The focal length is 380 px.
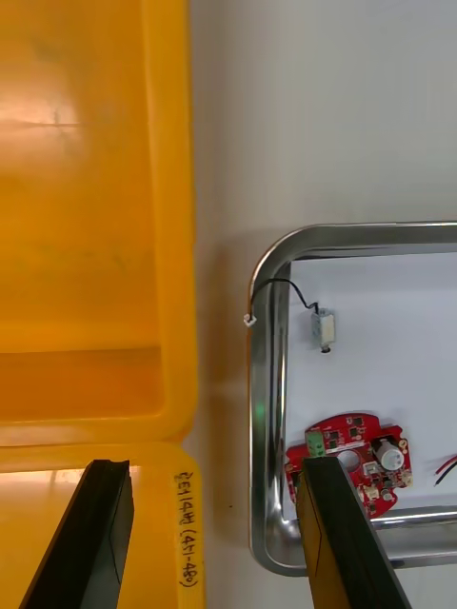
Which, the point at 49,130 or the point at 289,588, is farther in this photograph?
the point at 289,588

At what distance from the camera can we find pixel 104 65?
0.192 metres

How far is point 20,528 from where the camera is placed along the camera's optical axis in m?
0.278

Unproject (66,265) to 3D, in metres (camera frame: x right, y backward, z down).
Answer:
(-0.091, -0.223, -0.018)

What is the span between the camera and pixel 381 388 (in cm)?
26.3

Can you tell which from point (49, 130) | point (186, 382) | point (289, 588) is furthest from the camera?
point (289, 588)

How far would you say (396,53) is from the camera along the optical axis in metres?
0.201

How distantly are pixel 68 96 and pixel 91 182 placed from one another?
4.4 centimetres

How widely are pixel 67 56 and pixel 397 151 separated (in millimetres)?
188

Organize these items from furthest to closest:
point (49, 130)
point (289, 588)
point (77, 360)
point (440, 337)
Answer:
point (289, 588)
point (440, 337)
point (77, 360)
point (49, 130)

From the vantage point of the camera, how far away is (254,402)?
0.226 metres

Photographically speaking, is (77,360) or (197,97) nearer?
(197,97)

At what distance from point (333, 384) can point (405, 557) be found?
0.147 metres

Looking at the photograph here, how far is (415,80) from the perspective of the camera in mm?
205

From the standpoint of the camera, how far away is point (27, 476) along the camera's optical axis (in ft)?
0.866

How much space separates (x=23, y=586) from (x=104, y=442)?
220 mm

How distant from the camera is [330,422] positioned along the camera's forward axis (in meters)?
0.267

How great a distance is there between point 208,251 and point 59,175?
3.71 inches

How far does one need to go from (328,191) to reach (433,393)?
166 millimetres

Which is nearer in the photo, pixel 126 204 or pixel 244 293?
pixel 126 204

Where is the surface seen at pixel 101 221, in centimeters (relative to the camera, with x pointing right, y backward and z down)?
(-6.8, -21.6, -4.3)

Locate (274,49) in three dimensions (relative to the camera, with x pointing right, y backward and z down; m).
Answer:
(0.029, -0.197, -0.131)

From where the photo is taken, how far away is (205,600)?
8.95 inches
